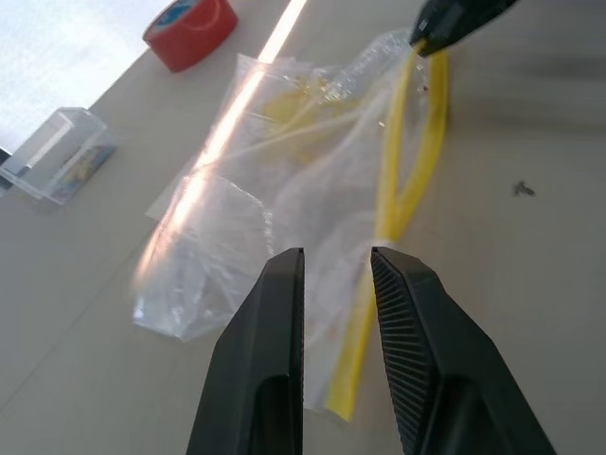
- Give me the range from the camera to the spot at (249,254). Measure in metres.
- around 0.209 metres
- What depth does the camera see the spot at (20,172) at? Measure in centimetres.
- around 40.8 centimetres
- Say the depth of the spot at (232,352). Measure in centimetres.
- around 6.3 centimetres
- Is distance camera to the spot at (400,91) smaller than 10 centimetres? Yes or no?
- no
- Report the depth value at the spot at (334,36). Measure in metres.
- around 0.323 metres
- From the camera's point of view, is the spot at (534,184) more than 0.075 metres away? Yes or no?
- yes
